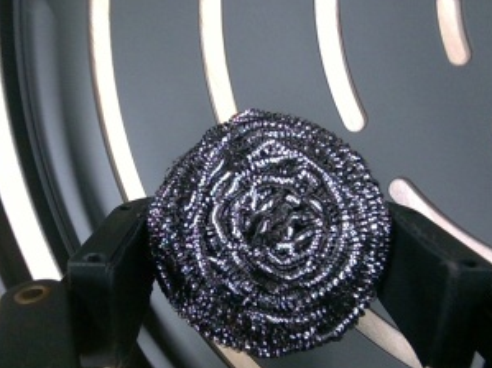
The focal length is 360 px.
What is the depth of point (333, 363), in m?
0.12
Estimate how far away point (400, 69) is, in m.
0.12
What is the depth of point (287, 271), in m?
0.08
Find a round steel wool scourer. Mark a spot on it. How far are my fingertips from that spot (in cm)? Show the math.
Where the fingertips would meet: pixel (254, 216), depth ≈ 11.2 cm
Round steel wool scourer: pixel (269, 220), depth ≈ 7.8 cm
Forward = object depth - fingertip depth = 7.8 - 11.2 = -3.4 cm
Right of the fingertips ≈ 0.0 cm
Down from the fingertips ≈ -0.1 cm
Total distance = √(forward² + right² + down²) = √((-3.4)² + 0.0² + (-0.1)²) = 3.4 cm
